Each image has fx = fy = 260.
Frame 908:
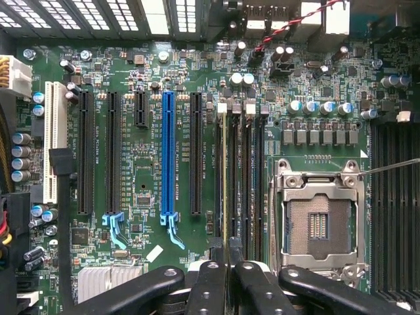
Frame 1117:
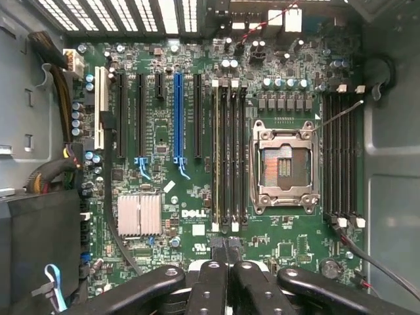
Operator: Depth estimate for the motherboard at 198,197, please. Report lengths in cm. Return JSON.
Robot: {"estimate_cm": 28.3}
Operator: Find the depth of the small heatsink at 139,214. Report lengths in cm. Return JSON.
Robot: {"estimate_cm": 27.3}
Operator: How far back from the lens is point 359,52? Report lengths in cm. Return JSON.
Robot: {"estimate_cm": 29.2}
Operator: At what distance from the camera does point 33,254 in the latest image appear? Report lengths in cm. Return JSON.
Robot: {"estimate_cm": 18.4}
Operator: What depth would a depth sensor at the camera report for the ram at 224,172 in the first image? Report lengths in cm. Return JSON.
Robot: {"estimate_cm": 19.4}
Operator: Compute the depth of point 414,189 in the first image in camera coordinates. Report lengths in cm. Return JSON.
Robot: {"estimate_cm": 20.6}
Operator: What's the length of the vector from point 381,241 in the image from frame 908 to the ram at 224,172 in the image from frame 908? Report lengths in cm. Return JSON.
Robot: {"estimate_cm": 13.8}
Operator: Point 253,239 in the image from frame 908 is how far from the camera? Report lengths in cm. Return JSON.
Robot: {"estimate_cm": 19.7}
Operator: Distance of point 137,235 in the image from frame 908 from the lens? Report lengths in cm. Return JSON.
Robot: {"estimate_cm": 19.6}
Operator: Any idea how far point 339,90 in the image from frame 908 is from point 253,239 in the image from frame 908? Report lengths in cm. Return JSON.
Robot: {"estimate_cm": 13.6}
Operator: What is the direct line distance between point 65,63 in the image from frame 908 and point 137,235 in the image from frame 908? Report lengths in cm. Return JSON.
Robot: {"estimate_cm": 13.6}
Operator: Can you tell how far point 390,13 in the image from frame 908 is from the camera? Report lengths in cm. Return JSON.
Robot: {"estimate_cm": 18.8}
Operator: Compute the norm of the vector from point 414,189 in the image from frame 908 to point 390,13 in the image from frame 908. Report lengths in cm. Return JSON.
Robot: {"estimate_cm": 13.7}
